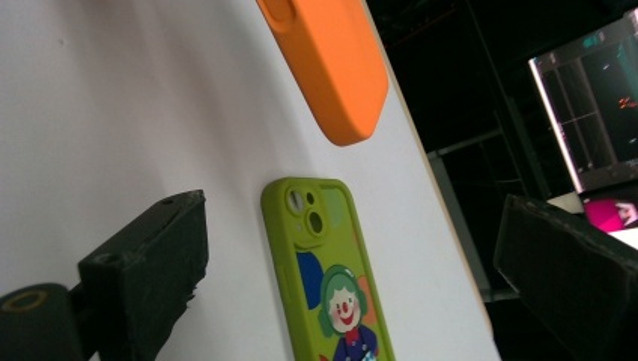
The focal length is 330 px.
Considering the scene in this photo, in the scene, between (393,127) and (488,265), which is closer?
(393,127)

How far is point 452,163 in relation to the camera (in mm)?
1514

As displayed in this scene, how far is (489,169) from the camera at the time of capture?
4.700 ft

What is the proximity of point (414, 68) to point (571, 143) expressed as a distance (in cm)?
67.4

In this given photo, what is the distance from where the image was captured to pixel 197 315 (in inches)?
5.07

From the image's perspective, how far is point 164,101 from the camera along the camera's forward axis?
0.147 m

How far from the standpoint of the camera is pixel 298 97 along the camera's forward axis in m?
0.234

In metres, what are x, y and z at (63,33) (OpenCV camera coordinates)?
(-0.095, -0.055, 0.121)

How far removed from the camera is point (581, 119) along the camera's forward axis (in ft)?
3.443

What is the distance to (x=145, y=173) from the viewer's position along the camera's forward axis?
0.130 metres

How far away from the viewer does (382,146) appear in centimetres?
33.2

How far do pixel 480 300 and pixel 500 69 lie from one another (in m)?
0.956

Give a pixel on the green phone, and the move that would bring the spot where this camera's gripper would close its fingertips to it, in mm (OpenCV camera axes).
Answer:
(331,277), offset (-2, 49, 74)

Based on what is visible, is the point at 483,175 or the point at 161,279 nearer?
the point at 161,279

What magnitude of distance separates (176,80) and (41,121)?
60 mm

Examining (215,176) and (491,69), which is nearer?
(215,176)

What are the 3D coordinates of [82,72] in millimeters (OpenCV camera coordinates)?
(-89, -40, 122)

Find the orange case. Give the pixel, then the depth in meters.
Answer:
(331,60), 0.094 meters

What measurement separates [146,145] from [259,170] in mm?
61
